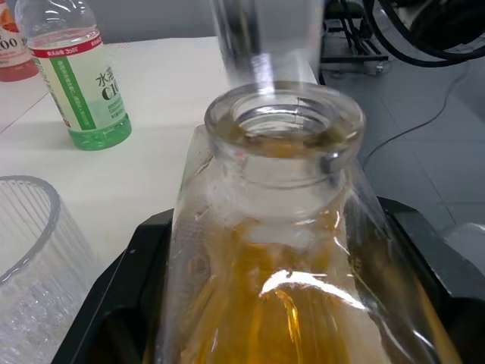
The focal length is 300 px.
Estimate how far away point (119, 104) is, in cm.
31.1
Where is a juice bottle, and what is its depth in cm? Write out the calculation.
Position in the image: (76, 76)
Opposite edges: (45, 80), (108, 57)
Size in the image = √((108 - 45)² + (80 - 57)²) = 67 px
Physical size ≈ 6.1 cm
Distance from the camera = focal length × physical size / size in the image = 300 × 6.1 / 67 = 27.3 cm
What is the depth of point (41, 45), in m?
0.25
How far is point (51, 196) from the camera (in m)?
0.11
